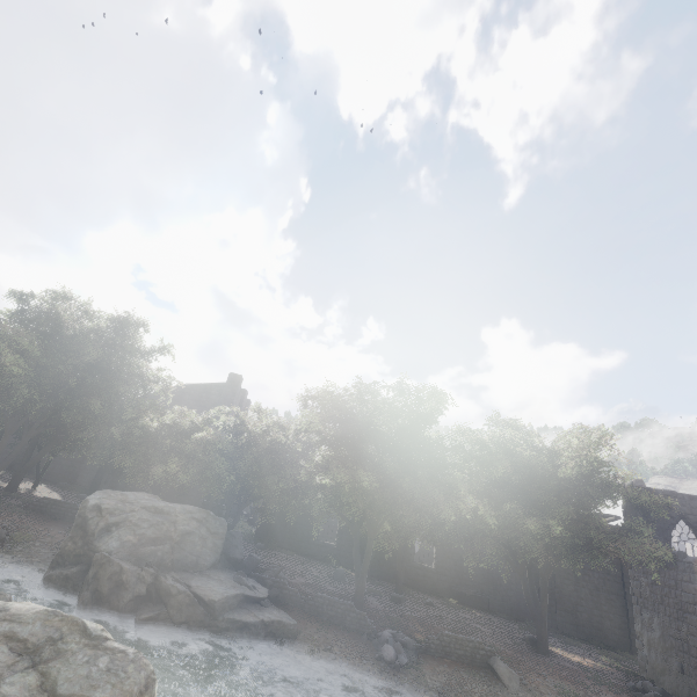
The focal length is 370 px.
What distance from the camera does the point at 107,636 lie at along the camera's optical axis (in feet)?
23.5

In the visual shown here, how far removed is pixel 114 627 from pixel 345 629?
9200mm

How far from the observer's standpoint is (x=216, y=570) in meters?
17.0

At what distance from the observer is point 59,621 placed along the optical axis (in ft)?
23.2

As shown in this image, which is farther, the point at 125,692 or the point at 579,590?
the point at 579,590

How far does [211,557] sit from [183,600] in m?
3.99

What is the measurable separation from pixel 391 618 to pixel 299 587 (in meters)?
4.81

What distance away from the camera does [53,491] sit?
27.7m

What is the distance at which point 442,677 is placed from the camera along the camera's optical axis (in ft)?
48.2

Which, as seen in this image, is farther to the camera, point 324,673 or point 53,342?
point 53,342

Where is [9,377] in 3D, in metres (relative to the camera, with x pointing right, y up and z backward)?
(-17.17, -1.56, -18.90)

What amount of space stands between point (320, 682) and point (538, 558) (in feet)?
43.3

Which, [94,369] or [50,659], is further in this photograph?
[94,369]

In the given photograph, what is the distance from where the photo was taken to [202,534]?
17.4 meters

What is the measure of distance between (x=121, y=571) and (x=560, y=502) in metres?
20.3

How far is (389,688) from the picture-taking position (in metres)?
13.5

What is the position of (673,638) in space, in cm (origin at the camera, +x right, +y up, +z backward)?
(1554, -1397, -1778)

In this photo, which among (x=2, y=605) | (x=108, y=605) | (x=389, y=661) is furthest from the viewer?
(x=389, y=661)

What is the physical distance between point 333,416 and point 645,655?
2076cm

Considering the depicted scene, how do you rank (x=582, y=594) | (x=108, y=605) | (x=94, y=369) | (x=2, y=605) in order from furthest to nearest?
(x=582, y=594) > (x=94, y=369) > (x=108, y=605) > (x=2, y=605)

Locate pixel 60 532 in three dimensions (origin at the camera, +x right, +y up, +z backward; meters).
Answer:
(-13.95, -9.03, -18.12)

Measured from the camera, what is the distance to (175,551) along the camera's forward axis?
53.0 ft

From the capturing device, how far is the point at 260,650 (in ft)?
45.3
